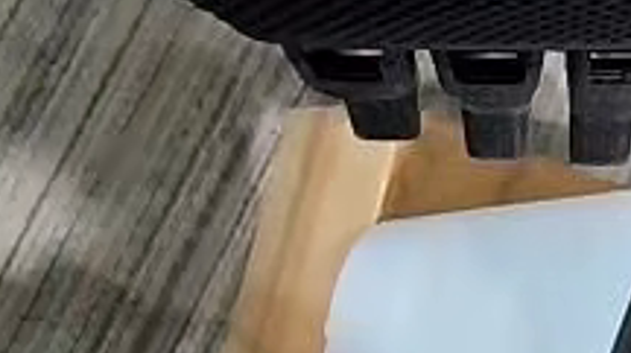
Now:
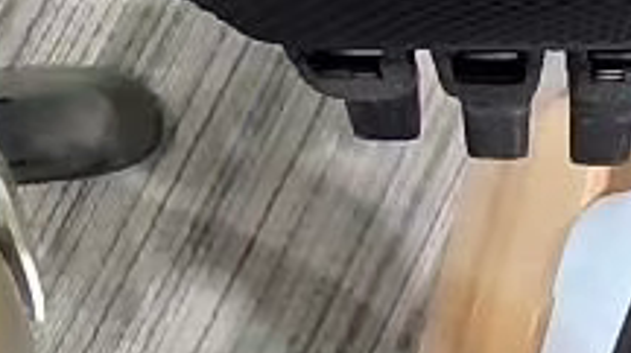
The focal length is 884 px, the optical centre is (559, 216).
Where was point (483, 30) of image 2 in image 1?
on the gripper
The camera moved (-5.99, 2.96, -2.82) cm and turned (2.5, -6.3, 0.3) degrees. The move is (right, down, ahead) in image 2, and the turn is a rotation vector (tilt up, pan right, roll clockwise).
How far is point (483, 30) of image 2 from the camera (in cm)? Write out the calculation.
Match in image 1: it moves with the camera, so can't triangulate
Depth by eye ≈ 9.0 cm
